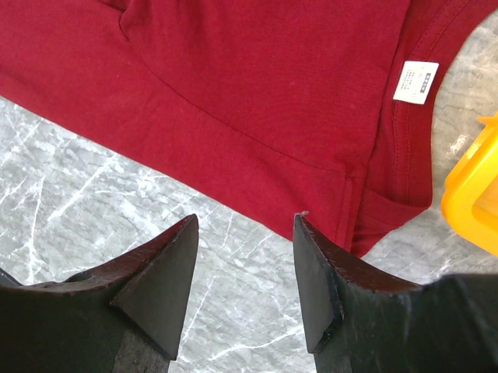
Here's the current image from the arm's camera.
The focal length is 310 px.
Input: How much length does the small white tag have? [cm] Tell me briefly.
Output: 2.8cm or so.
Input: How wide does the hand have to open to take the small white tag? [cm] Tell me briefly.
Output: Maybe 2.0cm.
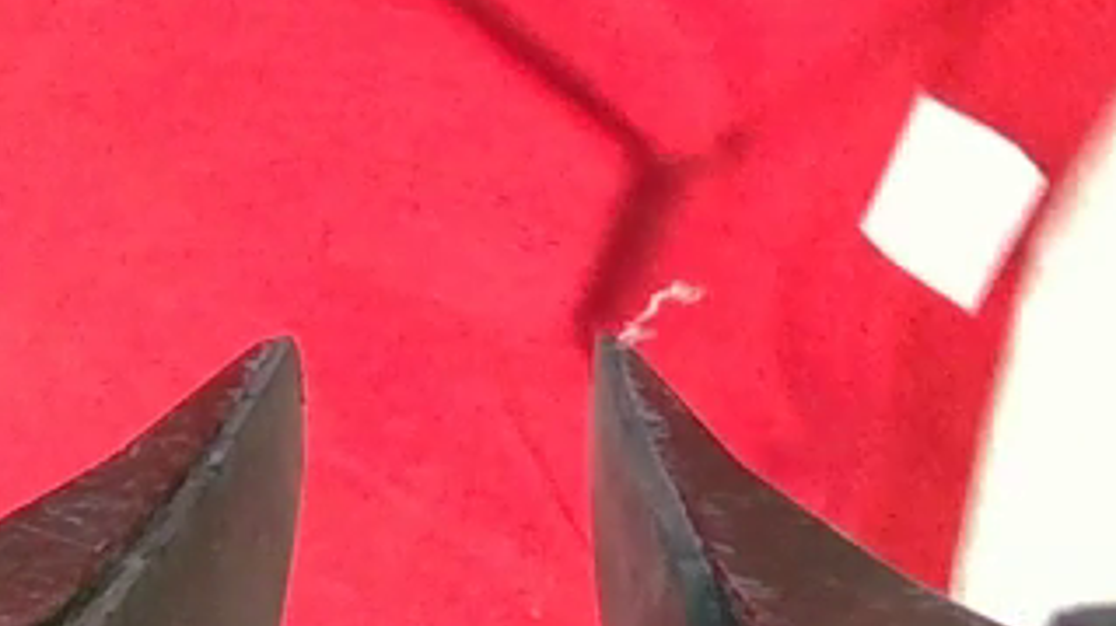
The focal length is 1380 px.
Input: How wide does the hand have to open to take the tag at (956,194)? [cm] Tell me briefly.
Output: Maybe 2.5cm.
